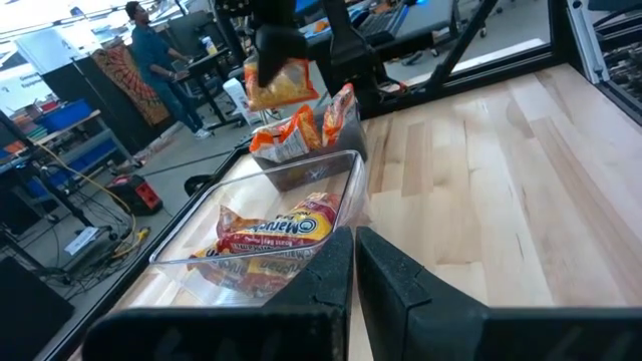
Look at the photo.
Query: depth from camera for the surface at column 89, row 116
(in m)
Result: 4.235m
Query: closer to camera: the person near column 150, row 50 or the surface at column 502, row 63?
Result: The surface at column 502, row 63
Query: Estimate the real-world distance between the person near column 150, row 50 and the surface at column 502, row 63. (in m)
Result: 4.422m
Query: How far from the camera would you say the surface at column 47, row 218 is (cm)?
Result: 365.0cm
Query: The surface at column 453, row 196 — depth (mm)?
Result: 398mm
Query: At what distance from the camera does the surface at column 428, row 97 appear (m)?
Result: 0.643m
